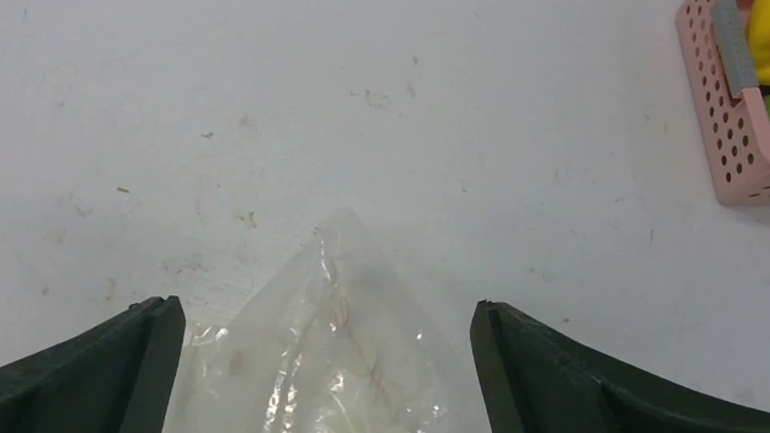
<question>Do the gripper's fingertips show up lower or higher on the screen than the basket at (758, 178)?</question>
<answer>Lower.</answer>
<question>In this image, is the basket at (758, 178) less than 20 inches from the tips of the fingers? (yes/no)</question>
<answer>Yes.</answer>
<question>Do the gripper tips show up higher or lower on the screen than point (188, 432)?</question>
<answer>Higher.</answer>
